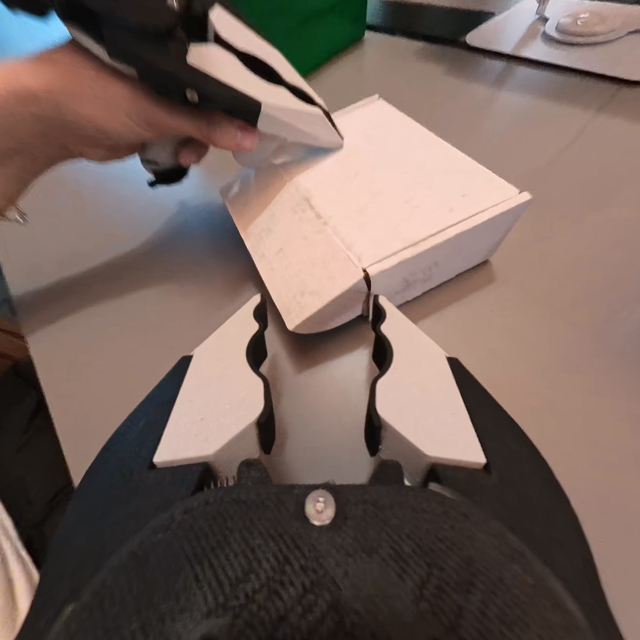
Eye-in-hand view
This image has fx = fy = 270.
The spot at (424, 398) is at a depth of 76 mm.
The additional distance from the camera to the spot at (207, 224), beyond the spot at (383, 138), is 67 mm.
From the viewpoint of this photo, the spot at (172, 317) is 214 mm away.
The depth at the spot at (256, 129) is 174 mm.
